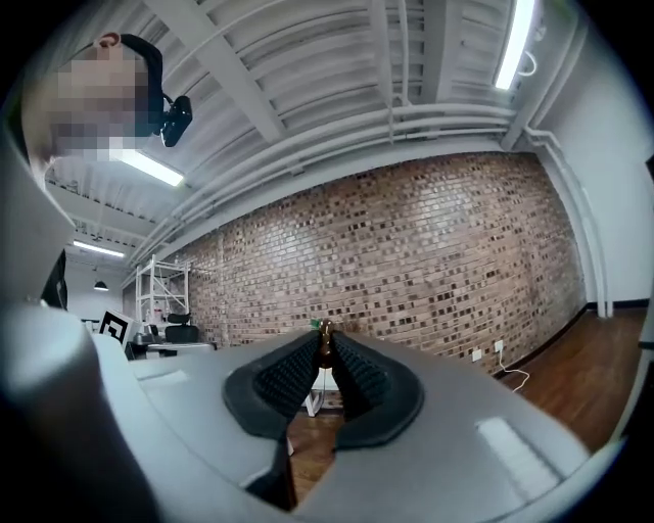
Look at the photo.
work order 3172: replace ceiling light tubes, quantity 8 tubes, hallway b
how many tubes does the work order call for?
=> it calls for 8 tubes.
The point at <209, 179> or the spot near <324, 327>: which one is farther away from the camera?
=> The point at <209, 179> is deeper.
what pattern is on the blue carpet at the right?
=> no carpet, it's a brown wood floor
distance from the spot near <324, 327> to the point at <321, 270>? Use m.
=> Somewhere around 1.32 metres.
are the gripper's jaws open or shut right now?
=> the tips look closed around a small brass-coloured thing.
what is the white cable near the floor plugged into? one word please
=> outlet
